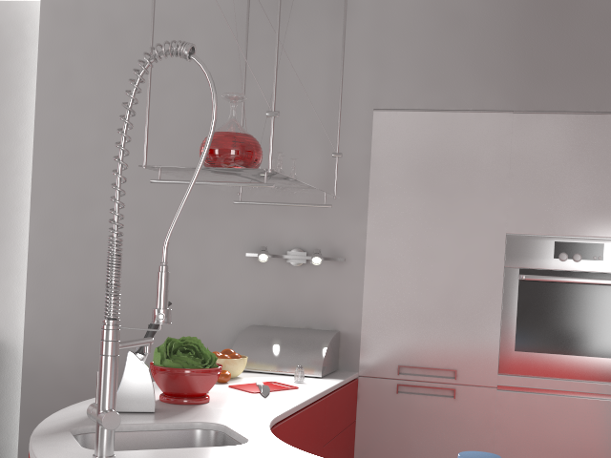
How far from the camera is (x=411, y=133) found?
3677mm

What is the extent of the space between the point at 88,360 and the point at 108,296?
230cm

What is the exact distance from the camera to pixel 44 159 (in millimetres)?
4132

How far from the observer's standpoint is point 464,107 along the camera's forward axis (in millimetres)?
3626

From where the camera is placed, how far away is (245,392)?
293cm

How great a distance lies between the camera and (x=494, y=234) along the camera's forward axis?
3.56 meters

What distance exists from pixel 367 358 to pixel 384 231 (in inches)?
22.1

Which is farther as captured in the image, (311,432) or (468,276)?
(468,276)

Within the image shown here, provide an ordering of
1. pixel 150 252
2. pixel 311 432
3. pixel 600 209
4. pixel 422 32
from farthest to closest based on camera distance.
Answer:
pixel 150 252, pixel 422 32, pixel 600 209, pixel 311 432

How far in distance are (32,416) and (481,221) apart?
231cm

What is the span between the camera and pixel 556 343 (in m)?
3.47

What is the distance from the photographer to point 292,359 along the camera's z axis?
345cm

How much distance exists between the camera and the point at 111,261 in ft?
6.07

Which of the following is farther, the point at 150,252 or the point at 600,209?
the point at 150,252

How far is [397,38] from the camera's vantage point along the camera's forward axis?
12.2 ft

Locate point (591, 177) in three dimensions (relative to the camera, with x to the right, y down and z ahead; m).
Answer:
(1.18, -0.21, 3.47)

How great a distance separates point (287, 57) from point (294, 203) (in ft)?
2.06

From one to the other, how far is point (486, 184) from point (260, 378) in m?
1.25

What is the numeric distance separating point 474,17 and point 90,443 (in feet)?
7.88

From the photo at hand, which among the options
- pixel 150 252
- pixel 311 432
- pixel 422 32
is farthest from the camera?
pixel 150 252

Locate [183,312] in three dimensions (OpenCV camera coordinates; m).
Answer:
(-0.56, 0.39, 3.90)

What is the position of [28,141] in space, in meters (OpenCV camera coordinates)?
(-1.41, -0.44, 4.40)

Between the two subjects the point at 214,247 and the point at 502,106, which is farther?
the point at 214,247
